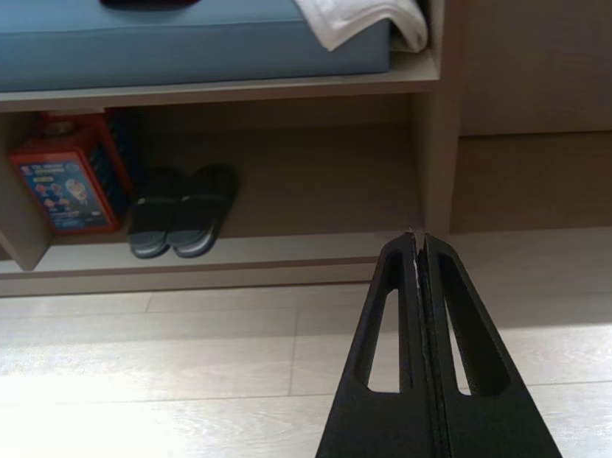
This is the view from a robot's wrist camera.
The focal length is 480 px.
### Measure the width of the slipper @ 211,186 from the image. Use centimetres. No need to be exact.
around 10 centimetres

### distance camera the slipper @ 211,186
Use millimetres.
around 1061 millimetres

